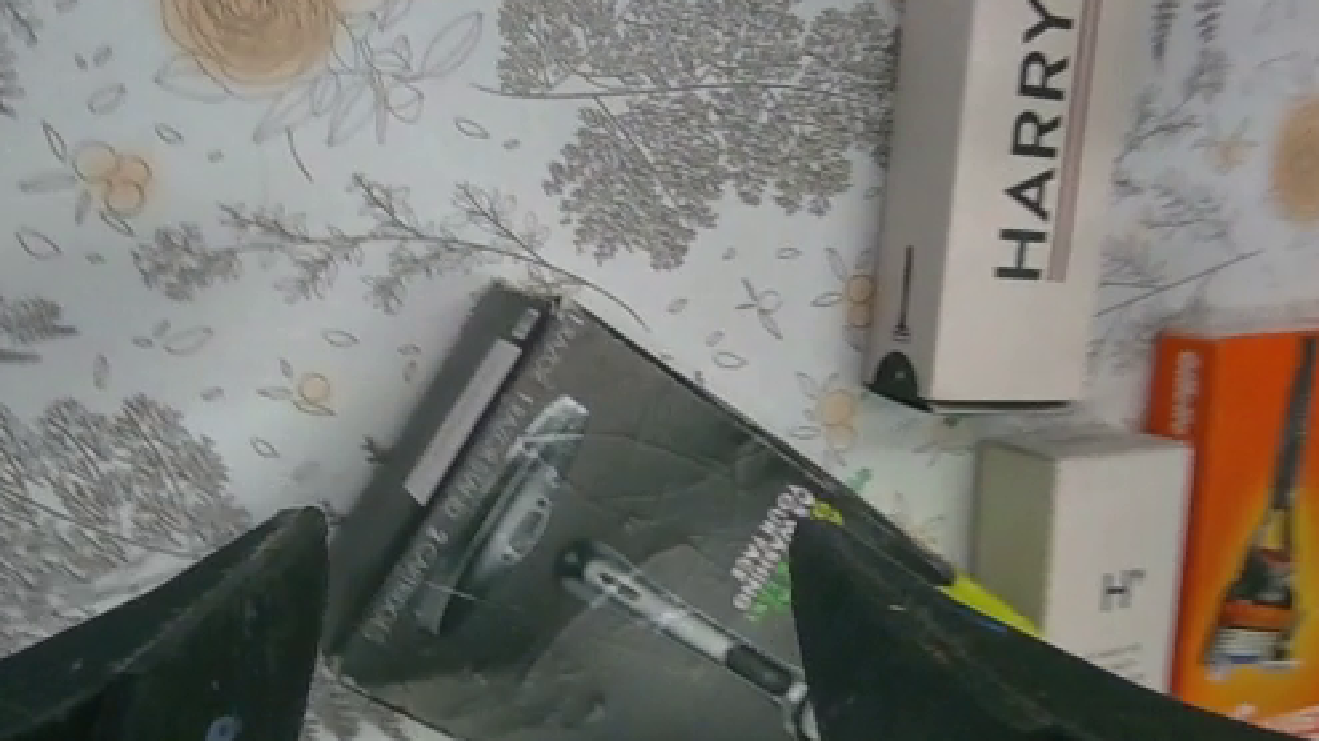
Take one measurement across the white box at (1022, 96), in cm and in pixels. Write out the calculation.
Actual span ≈ 6.6 cm
Endpoints: (898, 83), (1131, 108)
Span in pixels = √((1131 - 898)² + (108 - 83)²) = 234 px
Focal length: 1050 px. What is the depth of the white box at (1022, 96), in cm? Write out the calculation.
Distance from the camera = focal length × actual span / span in pixels = 1050 × 6.6 / 234 = 29.6 cm
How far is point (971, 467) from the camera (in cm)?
34.2
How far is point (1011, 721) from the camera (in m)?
0.077
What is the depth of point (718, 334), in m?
0.300
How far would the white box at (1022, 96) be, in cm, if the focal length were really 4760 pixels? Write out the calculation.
Distance from the camera = focal length × actual span / span in pixels = 4760 × 6.6 / 234 = 134.3 cm
